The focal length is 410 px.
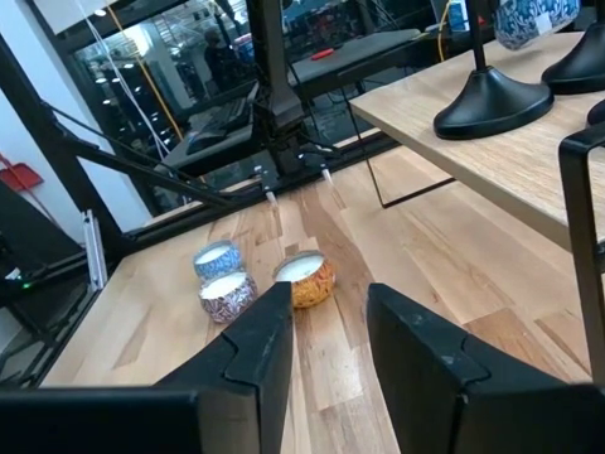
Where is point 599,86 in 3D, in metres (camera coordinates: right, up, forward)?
(0.168, 0.079, 0.230)

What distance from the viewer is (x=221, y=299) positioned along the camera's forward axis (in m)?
0.428

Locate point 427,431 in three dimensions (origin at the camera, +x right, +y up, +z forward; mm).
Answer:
(22, -35, 70)

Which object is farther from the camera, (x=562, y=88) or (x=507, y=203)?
(x=562, y=88)

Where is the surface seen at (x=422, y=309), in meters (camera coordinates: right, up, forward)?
(0.026, -0.018, 0.087)

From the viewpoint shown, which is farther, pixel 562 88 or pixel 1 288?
pixel 1 288

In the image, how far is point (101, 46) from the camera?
11.158 ft

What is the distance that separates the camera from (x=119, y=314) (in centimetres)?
56.6

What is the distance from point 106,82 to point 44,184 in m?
1.026

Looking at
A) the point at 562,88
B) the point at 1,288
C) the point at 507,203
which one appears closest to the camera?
the point at 507,203

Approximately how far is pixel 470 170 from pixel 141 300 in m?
0.506

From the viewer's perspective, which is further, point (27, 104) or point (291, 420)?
point (27, 104)

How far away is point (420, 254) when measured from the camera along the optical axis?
0.425 m

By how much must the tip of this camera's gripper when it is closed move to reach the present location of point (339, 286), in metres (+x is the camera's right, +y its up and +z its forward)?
(0.029, -0.044, 0.319)

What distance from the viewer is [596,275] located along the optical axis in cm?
13.2

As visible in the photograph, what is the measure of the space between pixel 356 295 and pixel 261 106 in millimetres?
402

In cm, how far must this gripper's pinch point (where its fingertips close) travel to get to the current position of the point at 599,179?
12.1

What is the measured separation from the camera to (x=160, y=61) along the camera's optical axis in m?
3.481

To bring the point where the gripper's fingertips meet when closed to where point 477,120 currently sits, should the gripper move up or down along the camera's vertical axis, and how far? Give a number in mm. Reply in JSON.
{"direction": "up", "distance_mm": 81}

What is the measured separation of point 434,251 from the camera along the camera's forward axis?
1.379 feet

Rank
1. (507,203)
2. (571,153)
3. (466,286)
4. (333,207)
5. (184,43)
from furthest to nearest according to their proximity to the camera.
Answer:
(184,43), (333,207), (466,286), (507,203), (571,153)

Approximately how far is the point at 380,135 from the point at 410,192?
288 millimetres

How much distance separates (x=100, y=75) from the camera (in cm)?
349.0

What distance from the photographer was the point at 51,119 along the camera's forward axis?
2.167ft

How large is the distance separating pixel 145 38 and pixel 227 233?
132.90 inches

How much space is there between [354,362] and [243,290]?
0.157 meters

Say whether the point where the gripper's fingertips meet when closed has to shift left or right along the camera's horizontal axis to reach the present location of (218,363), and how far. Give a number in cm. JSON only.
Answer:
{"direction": "left", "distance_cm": 2.3}
